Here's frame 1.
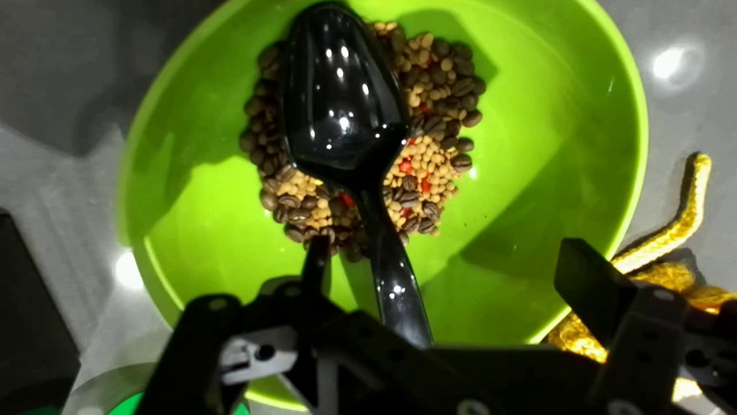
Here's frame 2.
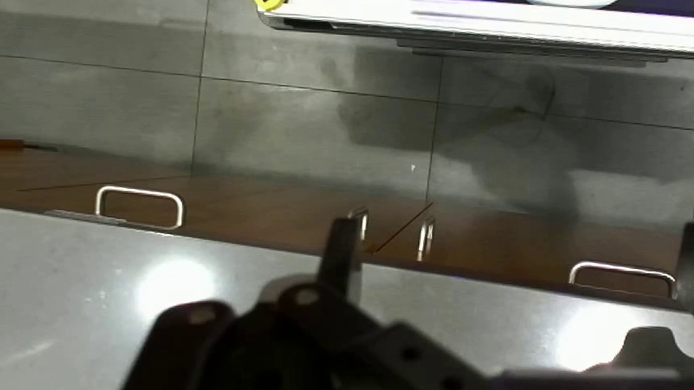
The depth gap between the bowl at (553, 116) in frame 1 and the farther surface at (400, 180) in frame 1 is 4.0 cm.
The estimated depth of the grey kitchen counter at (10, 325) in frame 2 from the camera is 60.3 cm.
